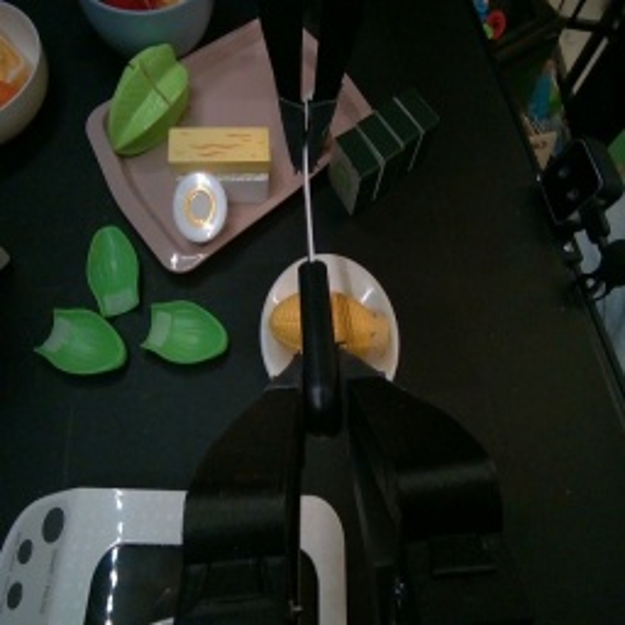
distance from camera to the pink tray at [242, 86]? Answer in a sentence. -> The distance between the camera and the pink tray at [242, 86] comes out to 33.2 cm.
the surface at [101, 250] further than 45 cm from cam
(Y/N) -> N
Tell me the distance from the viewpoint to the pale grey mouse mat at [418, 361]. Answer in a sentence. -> This photo doesn't show any pale grey mouse mat.
